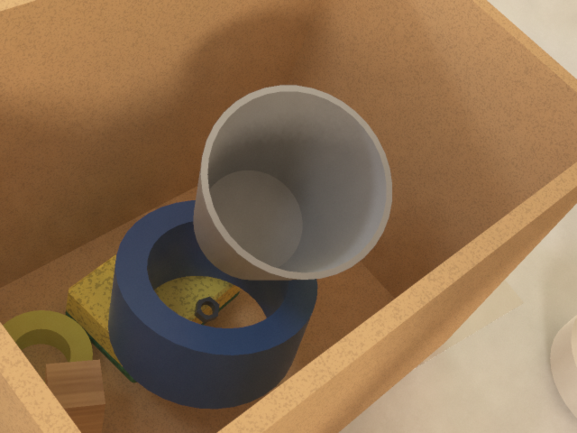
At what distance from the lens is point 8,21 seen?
12.83 inches

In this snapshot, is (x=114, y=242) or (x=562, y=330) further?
(x=562, y=330)

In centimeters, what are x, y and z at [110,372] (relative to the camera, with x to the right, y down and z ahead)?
(-10.4, 9.1, 47.6)

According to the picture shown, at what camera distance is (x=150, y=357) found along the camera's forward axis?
408mm

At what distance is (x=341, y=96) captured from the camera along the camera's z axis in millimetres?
516

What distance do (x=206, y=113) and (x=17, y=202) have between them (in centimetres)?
13.0

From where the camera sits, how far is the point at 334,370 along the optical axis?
10.55 inches

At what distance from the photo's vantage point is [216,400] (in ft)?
1.381

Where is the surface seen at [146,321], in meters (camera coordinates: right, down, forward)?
(-0.069, 0.051, 0.397)

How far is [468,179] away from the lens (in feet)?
1.535

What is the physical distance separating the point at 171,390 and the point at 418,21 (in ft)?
0.779

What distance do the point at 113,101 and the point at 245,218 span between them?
0.305ft

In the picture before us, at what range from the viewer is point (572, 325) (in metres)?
0.560

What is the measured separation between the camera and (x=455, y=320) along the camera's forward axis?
467 mm

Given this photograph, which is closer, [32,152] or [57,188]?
[32,152]

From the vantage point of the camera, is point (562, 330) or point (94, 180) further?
point (562, 330)

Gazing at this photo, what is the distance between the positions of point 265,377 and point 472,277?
0.136 m

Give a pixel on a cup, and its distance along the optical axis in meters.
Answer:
[290, 187], 0.449 meters
